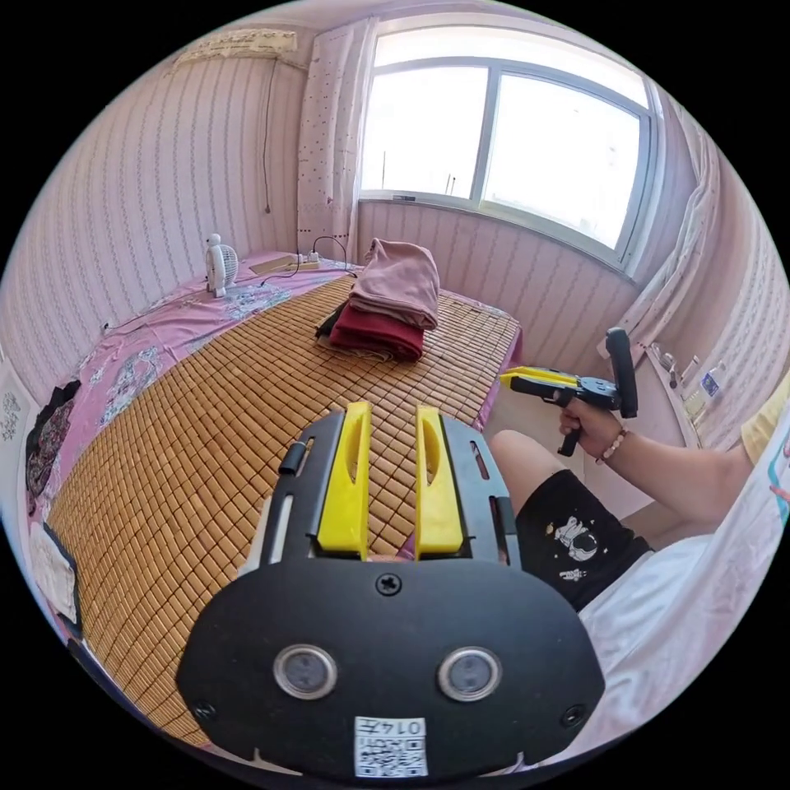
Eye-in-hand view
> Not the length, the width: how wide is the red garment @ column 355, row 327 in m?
0.126
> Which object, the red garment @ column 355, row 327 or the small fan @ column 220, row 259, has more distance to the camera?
small fan
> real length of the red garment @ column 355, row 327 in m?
0.309
